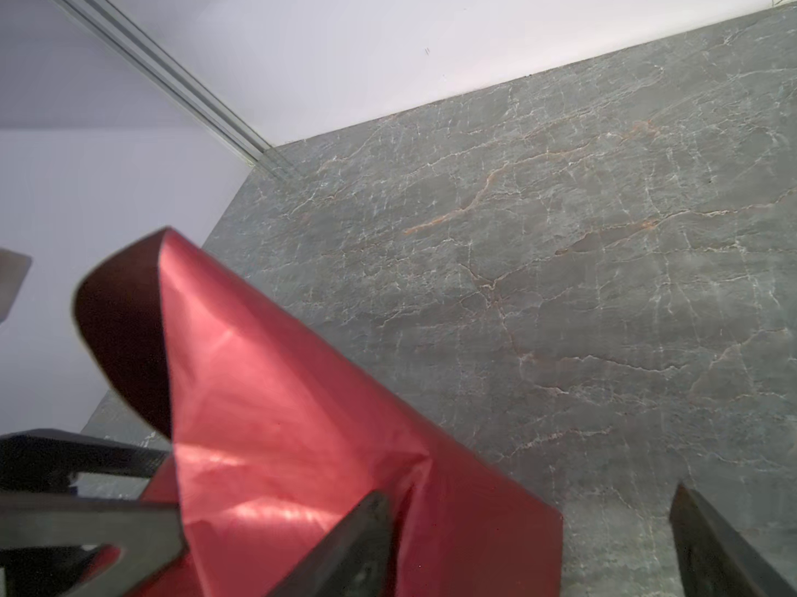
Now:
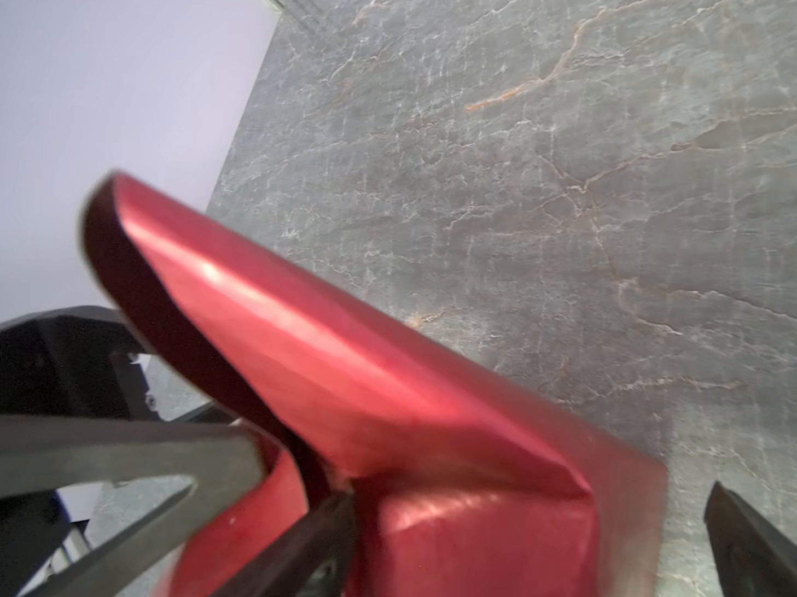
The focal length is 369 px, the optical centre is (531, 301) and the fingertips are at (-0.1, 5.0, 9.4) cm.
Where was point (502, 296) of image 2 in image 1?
[424, 379]
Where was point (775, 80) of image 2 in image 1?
[620, 205]
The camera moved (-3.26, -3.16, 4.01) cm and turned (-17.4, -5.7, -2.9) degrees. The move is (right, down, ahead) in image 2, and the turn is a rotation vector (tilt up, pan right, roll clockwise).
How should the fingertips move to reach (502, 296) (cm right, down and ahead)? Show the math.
Same point in image 1: (424, 379)
Lens distortion: small
Without the rotation = (424, 379) rotated by (17.4, 5.7, 2.9) degrees = (463, 261)
Parallax in x = 463 - 502 = -39 px
Pixels from centre = 463 - 531 = -68 px
Depth = (focal length × move right - pixels from centre × move ahead) / parallax = (369 × (-3.26) - (-68) × 4.01) / (-39) = (-1202.94 - (-272.68)) / (-39) = -930.26 / (-39) = 23.9 cm
Right of the camera = (x - centre x) × depth / focal length = (502 - 531) × 23.9 / 369 = -1.9 cm
Down from the camera = (y - centre y) × depth / focal length = (296 - 301) × 23.9 / 369 = -0.3 cm
From the fingertips = (right, down, depth) - fingertips = (-1.9, -0.3, 23.9) - (-0.1, 5.0, 9.4) = (-1.8, -5.3, 14.5) cm
Is that point where the fingertips would close? no
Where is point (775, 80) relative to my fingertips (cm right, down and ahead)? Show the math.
Same point in image 1: (620, 205)
Lens distortion: small
Without the rotation = (620, 205) rotated by (17.4, 5.7, 2.9) degrees = (685, 72)
Parallax in x = 685 - 775 = -90 px
Pixels from centre = 685 - 531 = 154 px
Depth = (focal length × move right - pixels from centre × move ahead) / parallax = (369 × (-3.26) - 154 × 4.01) / (-90) = (-1202.94 - 617.54) / (-90) = -1820.48 / (-90) = 20.2 cm
Right of the camera ≈ 13.4 cm
Down from the camera ≈ -11.4 cm
From the fingertips = (right, down, depth) - fingertips = (13.4, -11.4, 20.2) - (-0.1, 5.0, 9.4) = (13.5, -16.4, 10.8) cm
Is that point where the fingertips would close? no
